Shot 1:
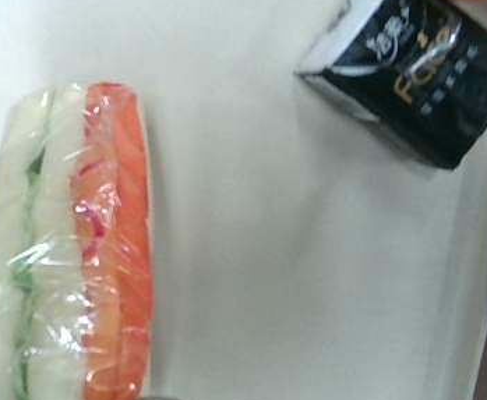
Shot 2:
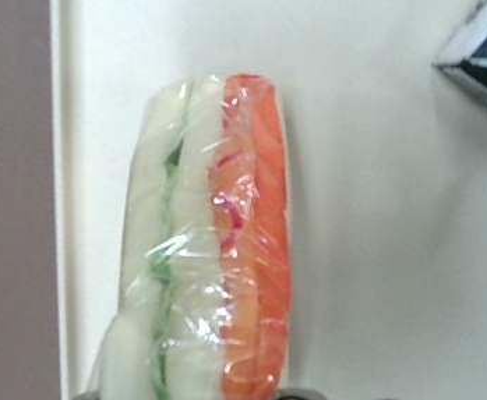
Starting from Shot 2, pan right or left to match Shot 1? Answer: Right.
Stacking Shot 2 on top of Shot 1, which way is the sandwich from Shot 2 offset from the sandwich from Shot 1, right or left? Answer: Right.
